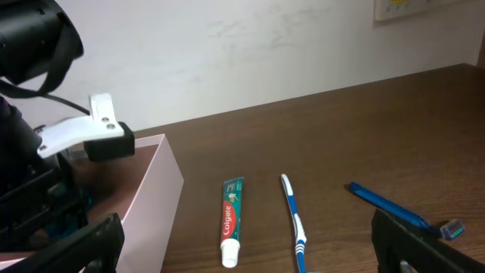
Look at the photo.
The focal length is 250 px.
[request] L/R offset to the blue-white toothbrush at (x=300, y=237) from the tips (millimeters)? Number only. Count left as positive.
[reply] -63
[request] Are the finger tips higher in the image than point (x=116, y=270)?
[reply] yes
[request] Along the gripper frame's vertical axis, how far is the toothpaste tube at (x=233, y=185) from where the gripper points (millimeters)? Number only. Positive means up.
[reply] -144
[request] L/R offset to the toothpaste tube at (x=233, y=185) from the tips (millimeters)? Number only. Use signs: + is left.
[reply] 12
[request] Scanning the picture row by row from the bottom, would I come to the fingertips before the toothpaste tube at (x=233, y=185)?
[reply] yes
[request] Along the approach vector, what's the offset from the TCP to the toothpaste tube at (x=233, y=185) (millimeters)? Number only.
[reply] 225
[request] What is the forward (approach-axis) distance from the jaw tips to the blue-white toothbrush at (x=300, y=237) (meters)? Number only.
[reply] 0.121
